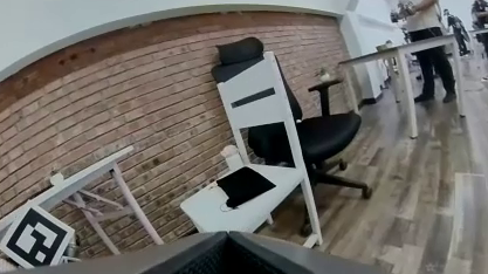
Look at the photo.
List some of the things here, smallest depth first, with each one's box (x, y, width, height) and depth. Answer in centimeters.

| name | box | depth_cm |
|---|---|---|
| white table | [180, 164, 137, 84] | 61.8 |
| white folding chair | [181, 52, 141, 196] | 71.3 |
| black office chair | [212, 37, 160, 198] | 75.6 |

